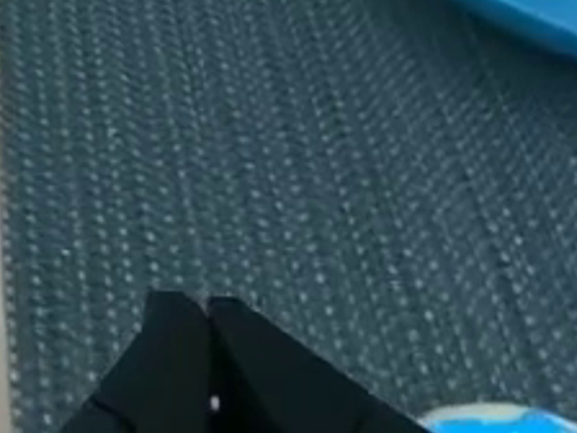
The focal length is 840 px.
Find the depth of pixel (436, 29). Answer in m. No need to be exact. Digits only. 0.32
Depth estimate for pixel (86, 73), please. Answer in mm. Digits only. 286
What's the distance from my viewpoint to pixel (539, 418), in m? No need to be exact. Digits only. 0.22
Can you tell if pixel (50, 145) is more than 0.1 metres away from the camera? yes
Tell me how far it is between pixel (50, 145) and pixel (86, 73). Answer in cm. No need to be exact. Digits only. 3
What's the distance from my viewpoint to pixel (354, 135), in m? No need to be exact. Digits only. 0.29
